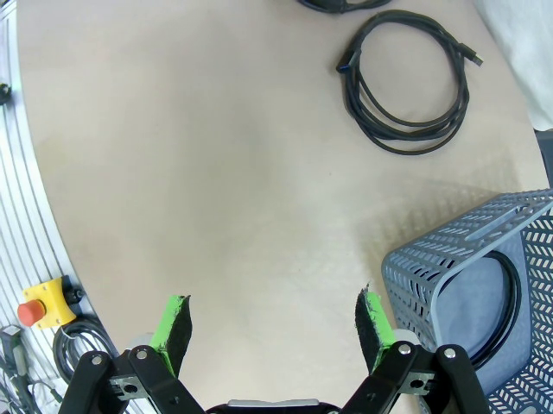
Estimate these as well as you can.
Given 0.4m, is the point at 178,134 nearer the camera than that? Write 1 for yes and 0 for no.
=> 1
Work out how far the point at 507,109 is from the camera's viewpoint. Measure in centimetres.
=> 30.7cm
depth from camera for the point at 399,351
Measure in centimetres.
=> 8.8cm
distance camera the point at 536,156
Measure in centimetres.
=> 31.3cm
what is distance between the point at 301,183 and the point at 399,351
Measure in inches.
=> 8.9in
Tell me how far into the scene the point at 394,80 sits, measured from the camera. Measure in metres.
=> 0.300m
